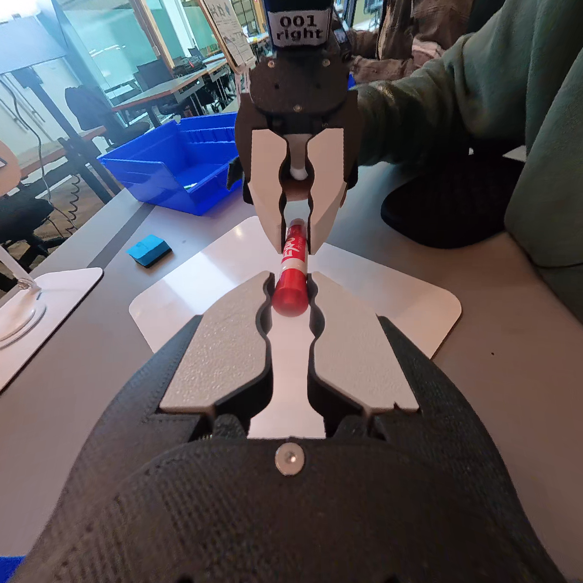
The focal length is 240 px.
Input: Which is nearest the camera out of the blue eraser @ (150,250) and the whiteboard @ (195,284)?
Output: The whiteboard.
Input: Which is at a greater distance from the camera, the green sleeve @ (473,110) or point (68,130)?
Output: Point (68,130).
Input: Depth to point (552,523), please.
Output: Around 12.4 cm.
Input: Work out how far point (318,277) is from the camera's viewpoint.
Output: Around 11.8 cm.
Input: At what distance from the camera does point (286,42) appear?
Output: Around 17.5 cm.
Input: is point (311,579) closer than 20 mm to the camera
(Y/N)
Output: N.
